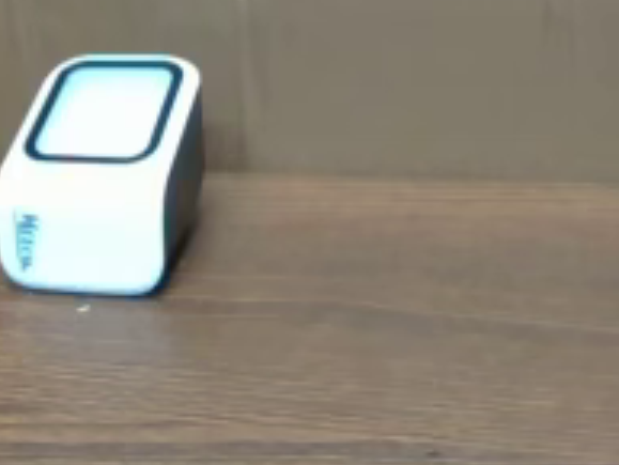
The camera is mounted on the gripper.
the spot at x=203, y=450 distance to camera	413 millimeters.
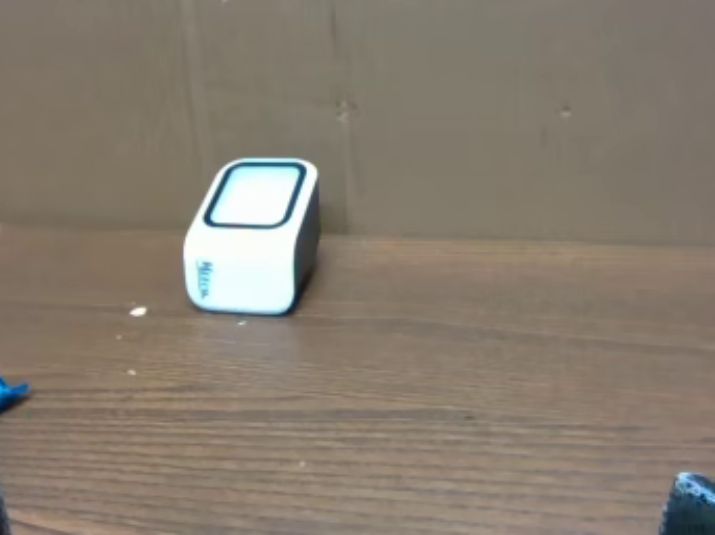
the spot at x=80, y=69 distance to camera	664 millimeters.
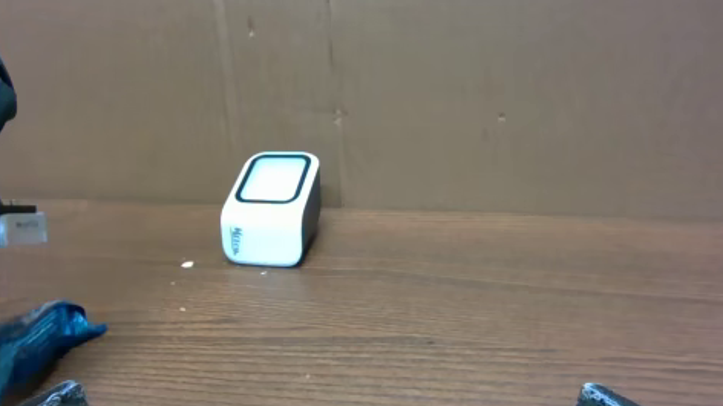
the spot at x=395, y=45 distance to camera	589 millimeters.
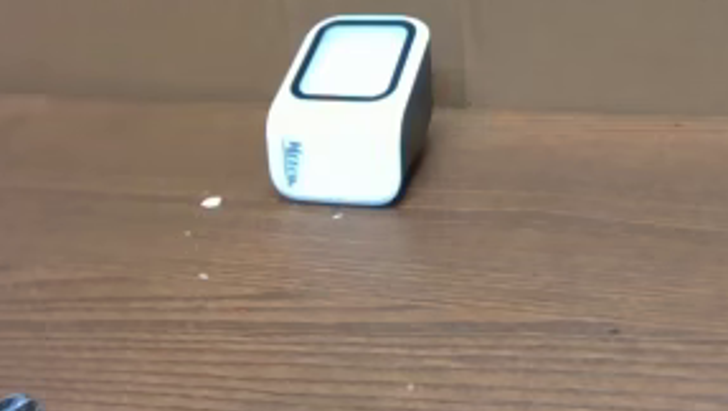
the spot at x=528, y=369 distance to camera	382 millimeters.
